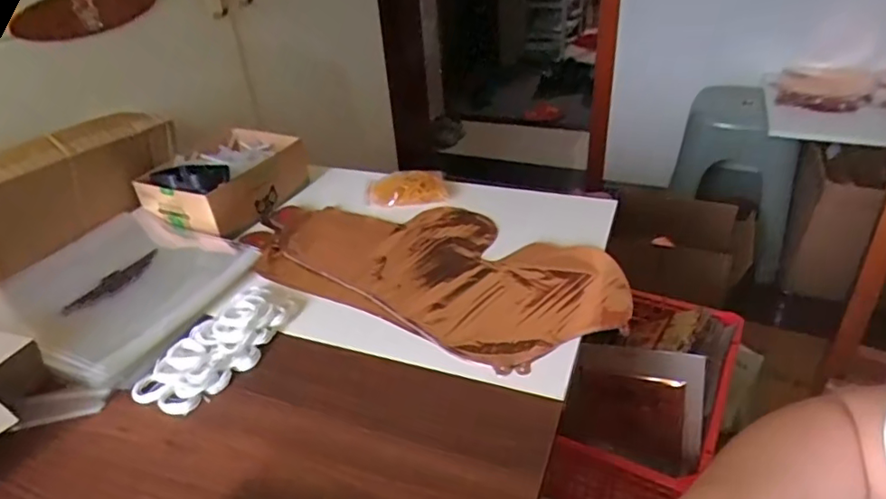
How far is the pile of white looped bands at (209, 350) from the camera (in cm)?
51.9
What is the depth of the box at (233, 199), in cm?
73.7
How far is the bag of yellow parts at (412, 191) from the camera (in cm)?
74.5
